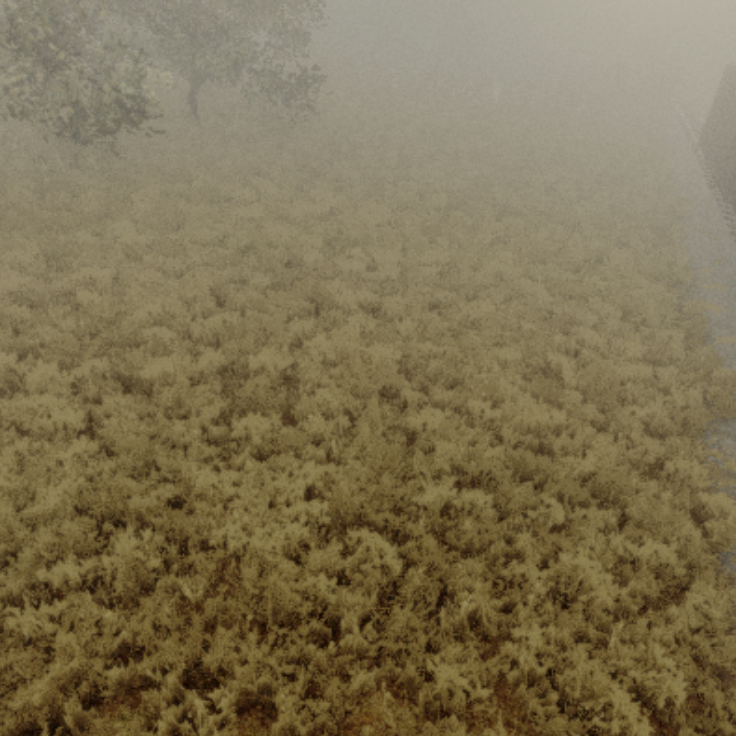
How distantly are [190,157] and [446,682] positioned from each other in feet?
64.6

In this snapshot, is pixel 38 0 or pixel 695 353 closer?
pixel 695 353

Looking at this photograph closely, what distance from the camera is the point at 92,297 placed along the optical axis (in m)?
11.3

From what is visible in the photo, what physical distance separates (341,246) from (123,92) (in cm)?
708

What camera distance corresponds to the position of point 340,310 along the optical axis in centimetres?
1181

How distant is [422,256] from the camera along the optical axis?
1515 cm

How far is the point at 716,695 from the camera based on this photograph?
18.1 feet

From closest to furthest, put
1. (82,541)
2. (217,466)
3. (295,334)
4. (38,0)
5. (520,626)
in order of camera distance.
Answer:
1. (520,626)
2. (82,541)
3. (217,466)
4. (295,334)
5. (38,0)

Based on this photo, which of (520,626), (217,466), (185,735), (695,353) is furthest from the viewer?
(695,353)

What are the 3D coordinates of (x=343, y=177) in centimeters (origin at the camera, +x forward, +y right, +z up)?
(2075, -72, 652)

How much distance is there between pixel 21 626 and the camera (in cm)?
602

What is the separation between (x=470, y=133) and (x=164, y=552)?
27849mm

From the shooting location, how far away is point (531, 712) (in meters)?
5.80

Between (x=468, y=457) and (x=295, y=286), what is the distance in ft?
20.6

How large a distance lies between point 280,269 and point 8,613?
8.49 metres

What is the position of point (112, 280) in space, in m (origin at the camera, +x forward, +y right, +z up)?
(13.08, -5.20, 1.81)

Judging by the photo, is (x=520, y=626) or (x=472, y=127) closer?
(x=520, y=626)

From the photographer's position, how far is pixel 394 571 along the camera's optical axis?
266 inches

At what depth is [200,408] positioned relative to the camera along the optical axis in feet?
30.3

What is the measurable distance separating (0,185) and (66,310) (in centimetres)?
774

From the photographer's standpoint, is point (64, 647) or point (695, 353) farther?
point (695, 353)

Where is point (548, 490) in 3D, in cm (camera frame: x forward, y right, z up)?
(835, 263, -177)
